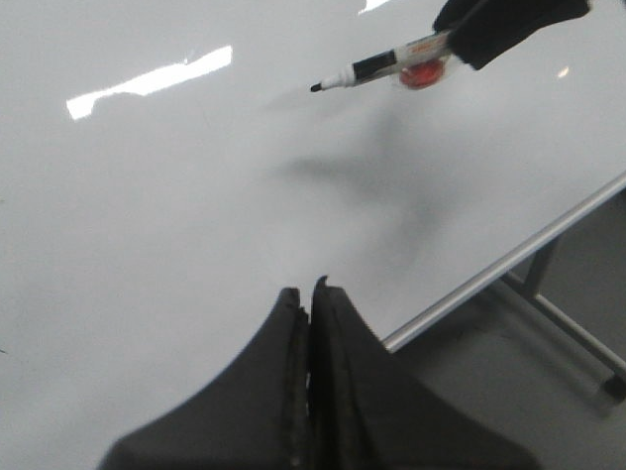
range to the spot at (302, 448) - 6 cm.
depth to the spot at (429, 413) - 7 cm.
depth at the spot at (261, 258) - 39 cm.
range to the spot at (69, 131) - 32 cm.
